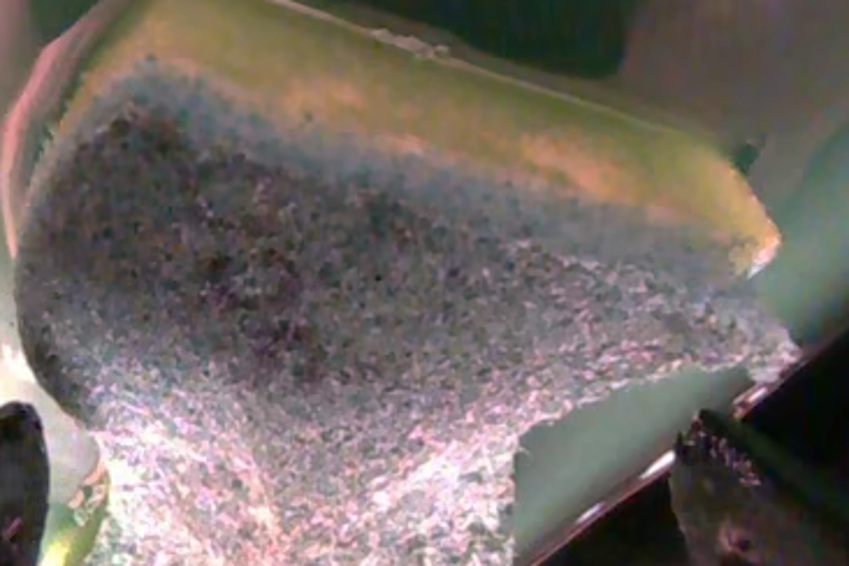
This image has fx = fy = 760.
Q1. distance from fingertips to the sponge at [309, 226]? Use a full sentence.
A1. Measured from the fingertips, the sponge at [309, 226] is 47 mm away.

